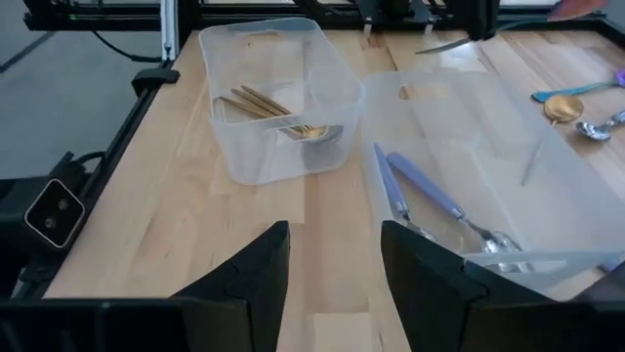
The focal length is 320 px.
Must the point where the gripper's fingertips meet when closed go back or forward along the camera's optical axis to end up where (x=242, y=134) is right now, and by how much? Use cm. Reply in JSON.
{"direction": "forward", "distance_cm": 15.6}

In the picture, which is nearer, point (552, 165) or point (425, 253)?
point (425, 253)

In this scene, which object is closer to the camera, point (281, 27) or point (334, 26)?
point (281, 27)

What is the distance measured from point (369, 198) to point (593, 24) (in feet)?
1.965

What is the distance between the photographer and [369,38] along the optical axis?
542mm

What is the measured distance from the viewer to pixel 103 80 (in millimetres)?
1844

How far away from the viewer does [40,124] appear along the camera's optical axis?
1566 mm

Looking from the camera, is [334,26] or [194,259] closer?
[194,259]

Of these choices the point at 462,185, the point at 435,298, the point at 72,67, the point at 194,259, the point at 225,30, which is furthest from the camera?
the point at 72,67

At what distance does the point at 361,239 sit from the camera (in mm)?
273

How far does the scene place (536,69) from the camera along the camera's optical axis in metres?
0.476

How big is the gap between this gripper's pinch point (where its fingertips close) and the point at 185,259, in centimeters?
19.2

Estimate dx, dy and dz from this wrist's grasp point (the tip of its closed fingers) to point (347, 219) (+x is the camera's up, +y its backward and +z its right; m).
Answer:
(-0.019, -0.178, 0.023)

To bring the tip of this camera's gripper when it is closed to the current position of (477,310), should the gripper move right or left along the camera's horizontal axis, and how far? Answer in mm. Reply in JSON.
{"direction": "right", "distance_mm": 20}

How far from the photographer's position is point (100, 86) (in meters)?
1.803

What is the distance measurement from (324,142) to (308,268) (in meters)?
0.117

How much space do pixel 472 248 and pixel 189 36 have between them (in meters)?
0.530

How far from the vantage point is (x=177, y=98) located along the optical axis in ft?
1.358

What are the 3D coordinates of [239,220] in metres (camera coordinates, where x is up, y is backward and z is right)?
(-0.038, -0.285, -0.062)

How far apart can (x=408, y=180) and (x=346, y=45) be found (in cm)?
30.7

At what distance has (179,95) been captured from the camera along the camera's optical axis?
1.370ft

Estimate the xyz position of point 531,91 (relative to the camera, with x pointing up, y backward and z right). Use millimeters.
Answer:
(119, -434, 307)

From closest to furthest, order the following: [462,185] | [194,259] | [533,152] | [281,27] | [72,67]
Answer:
[194,259] < [462,185] < [533,152] < [281,27] < [72,67]

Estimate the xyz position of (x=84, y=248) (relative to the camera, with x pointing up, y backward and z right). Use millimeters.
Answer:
(-59, -263, -188)

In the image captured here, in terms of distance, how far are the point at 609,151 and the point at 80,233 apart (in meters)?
0.547

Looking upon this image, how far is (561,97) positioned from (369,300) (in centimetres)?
38.3

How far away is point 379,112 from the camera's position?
39.7cm
